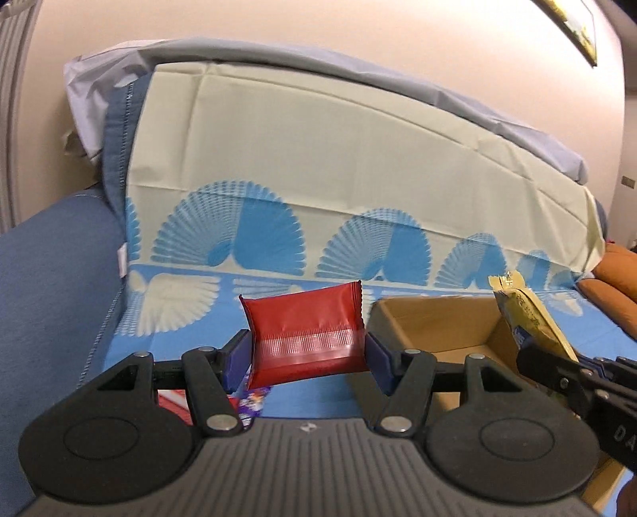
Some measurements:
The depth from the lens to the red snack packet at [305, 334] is 14.4 cm.
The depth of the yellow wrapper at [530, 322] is 12.8 cm.
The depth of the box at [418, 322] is 37.0 cm.
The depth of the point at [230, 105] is 43.9 cm.
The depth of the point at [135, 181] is 40.6 cm.
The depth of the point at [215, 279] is 50.2 cm.
